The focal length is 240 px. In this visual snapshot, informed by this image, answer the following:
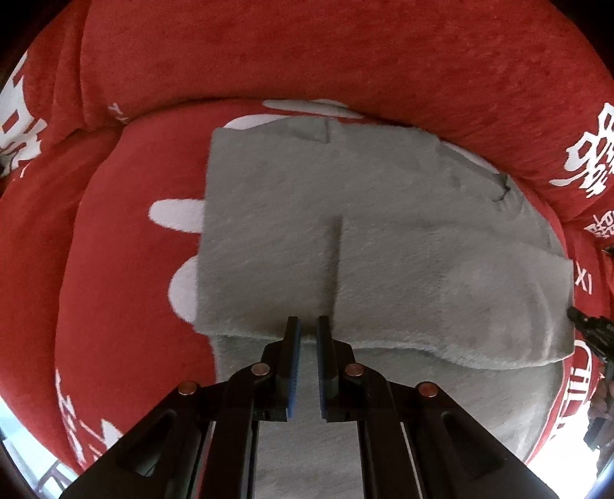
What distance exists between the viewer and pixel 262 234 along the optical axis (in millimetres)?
136

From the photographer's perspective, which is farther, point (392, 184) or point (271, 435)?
point (392, 184)

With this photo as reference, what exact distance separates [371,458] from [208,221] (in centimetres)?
13.8

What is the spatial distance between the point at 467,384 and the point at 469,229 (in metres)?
0.123

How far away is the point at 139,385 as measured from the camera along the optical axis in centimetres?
11.7

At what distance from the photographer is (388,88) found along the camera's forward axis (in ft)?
0.456

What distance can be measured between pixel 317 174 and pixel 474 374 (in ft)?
0.627

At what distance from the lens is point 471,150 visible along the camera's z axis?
7.85 inches

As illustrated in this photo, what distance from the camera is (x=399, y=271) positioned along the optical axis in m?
0.141

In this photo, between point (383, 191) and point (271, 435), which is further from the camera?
point (383, 191)

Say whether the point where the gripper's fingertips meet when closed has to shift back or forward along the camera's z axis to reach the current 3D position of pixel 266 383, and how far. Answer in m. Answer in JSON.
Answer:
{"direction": "back", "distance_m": 0.055}

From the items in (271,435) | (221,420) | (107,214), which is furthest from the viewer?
(107,214)

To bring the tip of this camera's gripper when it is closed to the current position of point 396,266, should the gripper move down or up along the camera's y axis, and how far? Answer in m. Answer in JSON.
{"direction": "up", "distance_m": 0.031}

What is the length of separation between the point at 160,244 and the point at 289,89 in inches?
6.30

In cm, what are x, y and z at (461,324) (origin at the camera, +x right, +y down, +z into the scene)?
(10.7, 4.4, 13.7)

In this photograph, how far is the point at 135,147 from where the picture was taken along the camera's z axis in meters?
0.169

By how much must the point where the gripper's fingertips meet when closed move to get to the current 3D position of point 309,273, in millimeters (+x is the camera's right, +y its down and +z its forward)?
(1, -28, 5)

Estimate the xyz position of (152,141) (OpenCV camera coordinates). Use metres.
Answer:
(-0.150, -0.116, 0.169)

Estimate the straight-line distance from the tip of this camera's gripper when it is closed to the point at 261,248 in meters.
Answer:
0.050

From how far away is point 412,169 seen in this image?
0.169 m

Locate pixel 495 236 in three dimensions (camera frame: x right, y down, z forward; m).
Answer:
(0.170, -0.023, 0.166)

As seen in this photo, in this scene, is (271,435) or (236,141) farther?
(236,141)

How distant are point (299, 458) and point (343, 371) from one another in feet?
0.295

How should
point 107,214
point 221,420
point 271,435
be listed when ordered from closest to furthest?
point 221,420, point 271,435, point 107,214

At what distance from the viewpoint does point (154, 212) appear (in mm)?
150

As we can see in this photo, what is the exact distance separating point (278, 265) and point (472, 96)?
195mm

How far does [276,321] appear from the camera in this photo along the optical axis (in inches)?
4.92
